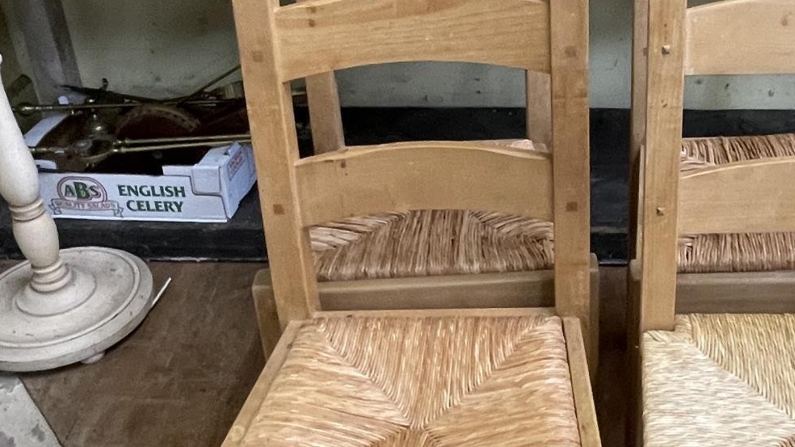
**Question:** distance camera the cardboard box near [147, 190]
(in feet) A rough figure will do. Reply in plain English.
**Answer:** 7 feet from the camera.

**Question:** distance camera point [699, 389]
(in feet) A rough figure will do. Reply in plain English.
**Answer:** 4 feet from the camera.

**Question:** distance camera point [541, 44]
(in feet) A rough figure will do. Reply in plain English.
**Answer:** 4 feet from the camera.

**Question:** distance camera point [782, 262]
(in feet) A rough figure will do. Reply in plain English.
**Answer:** 5 feet from the camera.

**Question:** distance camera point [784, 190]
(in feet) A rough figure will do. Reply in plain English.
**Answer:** 4 feet from the camera.

